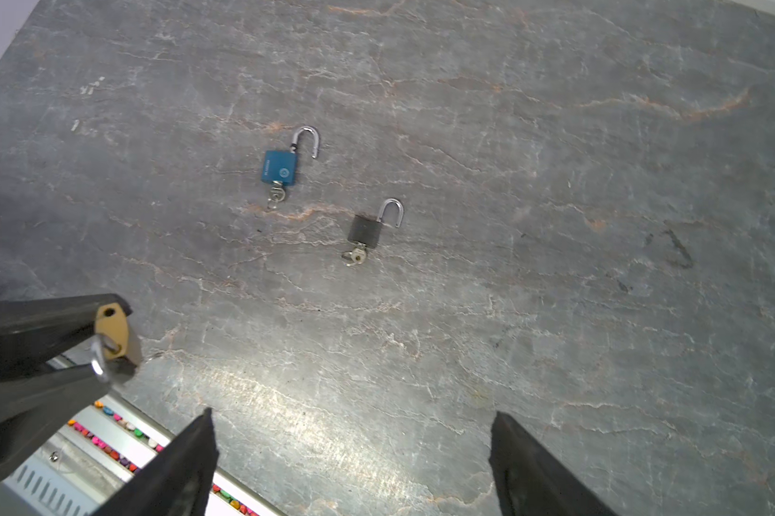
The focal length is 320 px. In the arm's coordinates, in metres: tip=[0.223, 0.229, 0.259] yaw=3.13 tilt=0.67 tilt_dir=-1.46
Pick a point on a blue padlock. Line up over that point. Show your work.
Blue padlock: pixel (280, 163)
Spot straight below the gripper: (371, 351)
Error right in the picture ~ -0.103 m
Error up in the picture ~ 0.198 m
Picture right, in the arm's axes = (cos(yaw), sin(yaw)) = (cos(3.13), sin(3.13)) = (-1.000, 0.012)
Picture up, in the arm's axes = (-sin(yaw), cos(yaw)) = (-0.012, -1.000)
Move = error right * picture right + error up * picture up = -0.103 * (-1.000, 0.012) + 0.198 * (-0.012, -1.000) = (0.101, -0.199) m
New position = tip + move = (0.223, 0.229) + (0.101, -0.199) = (0.324, 0.030) m
Length of the move = sqrt(0.101**2 + (-0.199)**2) = 0.223 m
Lined up before the move (within 0.02 m)? 0.223 >= 0.02, so no
